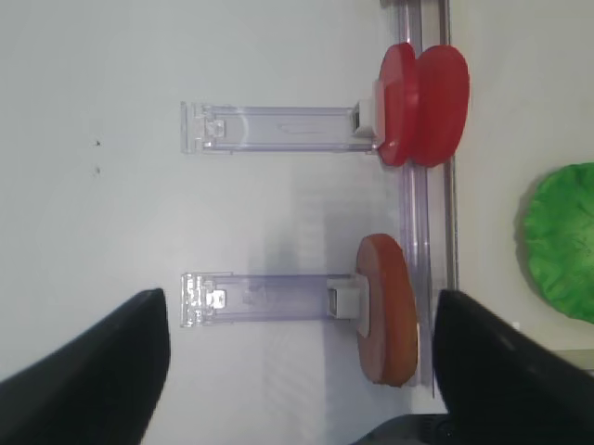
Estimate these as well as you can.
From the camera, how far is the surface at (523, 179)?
36.1 cm
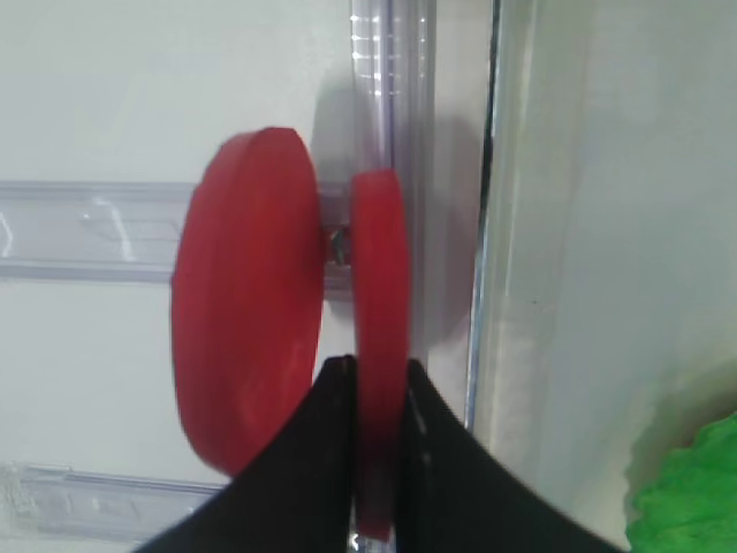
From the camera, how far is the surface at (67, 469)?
23.9 cm
